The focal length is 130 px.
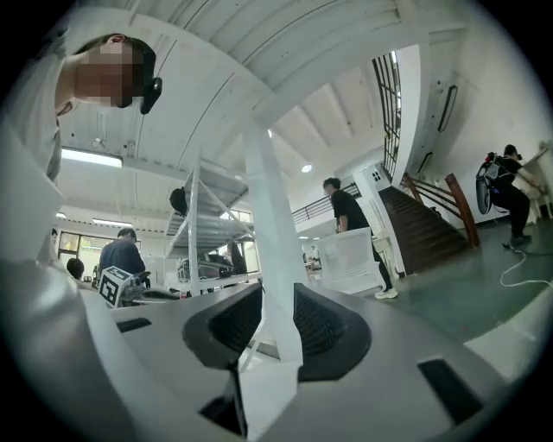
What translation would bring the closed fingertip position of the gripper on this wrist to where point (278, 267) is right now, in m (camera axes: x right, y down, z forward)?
(0.015, 0.244, 0.688)

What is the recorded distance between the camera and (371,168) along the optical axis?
495.8 centimetres

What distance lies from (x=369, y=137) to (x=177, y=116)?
6.322 metres

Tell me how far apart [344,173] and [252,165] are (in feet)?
18.835

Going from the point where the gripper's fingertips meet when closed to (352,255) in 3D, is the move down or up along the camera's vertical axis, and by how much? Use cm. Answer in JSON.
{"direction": "down", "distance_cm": 22.8}

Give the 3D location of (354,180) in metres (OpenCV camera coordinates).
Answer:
(3.570, -1.813, 5.394)

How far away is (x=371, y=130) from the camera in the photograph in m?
4.088

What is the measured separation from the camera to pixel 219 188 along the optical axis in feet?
3.894

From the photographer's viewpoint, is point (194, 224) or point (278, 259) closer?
point (194, 224)

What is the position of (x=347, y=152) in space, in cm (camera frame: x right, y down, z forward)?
(303.7, -292.5, 487.5)

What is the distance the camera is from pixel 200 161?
0.825 m

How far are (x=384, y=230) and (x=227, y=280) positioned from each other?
2.524 m

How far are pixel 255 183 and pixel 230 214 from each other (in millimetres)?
332

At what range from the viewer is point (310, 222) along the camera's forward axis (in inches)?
249.36

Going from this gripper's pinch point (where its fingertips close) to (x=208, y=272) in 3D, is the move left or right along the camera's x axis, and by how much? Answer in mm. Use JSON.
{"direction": "left", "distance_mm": 562}

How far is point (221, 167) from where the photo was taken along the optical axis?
100.9 centimetres

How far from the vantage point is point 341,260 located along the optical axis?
3.152 ft

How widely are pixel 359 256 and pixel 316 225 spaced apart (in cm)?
532.2

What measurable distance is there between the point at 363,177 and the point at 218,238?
8.918 feet

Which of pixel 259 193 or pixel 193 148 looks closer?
pixel 259 193

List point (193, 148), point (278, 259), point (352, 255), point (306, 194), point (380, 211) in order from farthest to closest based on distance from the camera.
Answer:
point (306, 194), point (380, 211), point (193, 148), point (352, 255), point (278, 259)

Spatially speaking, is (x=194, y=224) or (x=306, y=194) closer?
(x=194, y=224)

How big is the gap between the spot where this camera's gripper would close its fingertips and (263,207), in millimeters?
852

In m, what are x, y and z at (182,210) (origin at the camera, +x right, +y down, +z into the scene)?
(-0.737, -0.077, 0.889)

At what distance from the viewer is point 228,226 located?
1053 millimetres

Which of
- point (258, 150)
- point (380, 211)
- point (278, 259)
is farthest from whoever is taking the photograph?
point (380, 211)

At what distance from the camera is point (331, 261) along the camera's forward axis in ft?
3.218
